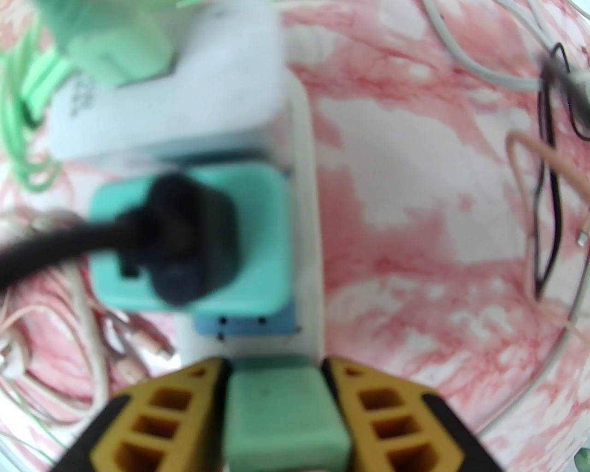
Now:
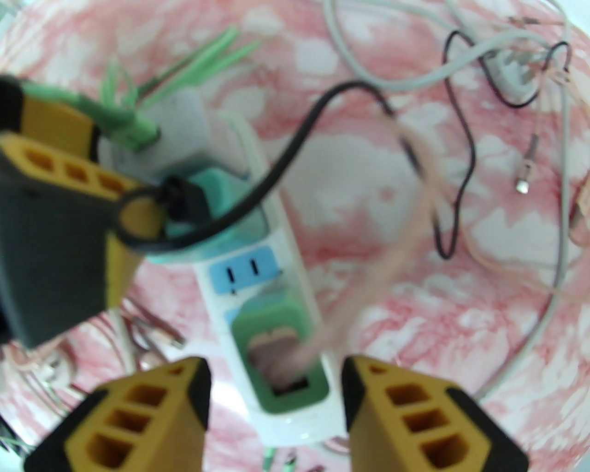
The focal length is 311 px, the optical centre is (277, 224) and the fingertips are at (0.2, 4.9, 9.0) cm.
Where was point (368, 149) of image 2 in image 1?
[454, 142]
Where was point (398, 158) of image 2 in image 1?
[483, 162]
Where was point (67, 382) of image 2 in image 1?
[21, 369]
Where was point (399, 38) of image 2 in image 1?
[489, 26]
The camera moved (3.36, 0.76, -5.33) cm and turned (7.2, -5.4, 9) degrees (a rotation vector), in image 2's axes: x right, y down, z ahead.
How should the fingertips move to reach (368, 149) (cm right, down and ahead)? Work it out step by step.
In image 1: (454, 142)
Lens distortion: too large to triangulate
Depth ~ 16.9 cm
Right of the camera ~ 5.3 cm
Down from the camera ~ -4.3 cm
Offset = (right, down, depth) - fingertips = (5.3, -4.3, 16.9) - (0.2, 4.9, 9.0) = (5.1, -9.2, 7.9) cm
Is that point where the fingertips would close? no
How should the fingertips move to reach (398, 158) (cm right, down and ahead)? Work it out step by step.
In image 1: (483, 162)
Lens distortion: too large to triangulate
Depth ~ 16.5 cm
Right of the camera ~ 7.0 cm
Down from the camera ~ -3.8 cm
Offset = (right, down, depth) - fingertips = (7.0, -3.8, 16.5) - (0.2, 4.9, 9.0) = (6.8, -8.7, 7.5) cm
Is that point where the fingertips would close? no
